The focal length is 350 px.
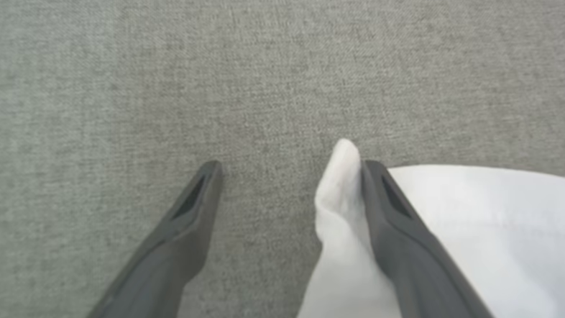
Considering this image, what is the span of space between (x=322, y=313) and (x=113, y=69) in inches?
3.44

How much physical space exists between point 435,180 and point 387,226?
2.9 centimetres

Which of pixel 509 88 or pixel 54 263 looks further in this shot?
pixel 509 88

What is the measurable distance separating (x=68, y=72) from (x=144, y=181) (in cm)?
4.0

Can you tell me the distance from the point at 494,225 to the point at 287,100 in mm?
69

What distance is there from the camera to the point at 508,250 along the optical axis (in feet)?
0.321

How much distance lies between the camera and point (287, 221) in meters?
0.094

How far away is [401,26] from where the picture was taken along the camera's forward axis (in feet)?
0.366

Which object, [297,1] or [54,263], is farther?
[297,1]

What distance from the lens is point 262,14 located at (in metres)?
0.108

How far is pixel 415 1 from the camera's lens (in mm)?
115

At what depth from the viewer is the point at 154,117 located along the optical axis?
97 millimetres

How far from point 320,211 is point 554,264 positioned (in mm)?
67

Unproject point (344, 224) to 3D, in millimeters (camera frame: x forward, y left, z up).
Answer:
(93, -16, -17)

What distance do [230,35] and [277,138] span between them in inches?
1.40

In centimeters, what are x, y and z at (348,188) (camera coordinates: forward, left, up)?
(9.7, -1.8, -0.8)

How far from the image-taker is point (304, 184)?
0.317ft

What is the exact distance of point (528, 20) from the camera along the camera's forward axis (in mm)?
117

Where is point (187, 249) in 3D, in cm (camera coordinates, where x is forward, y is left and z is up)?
(7.7, 2.1, -1.9)

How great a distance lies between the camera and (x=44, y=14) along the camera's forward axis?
4.02 inches
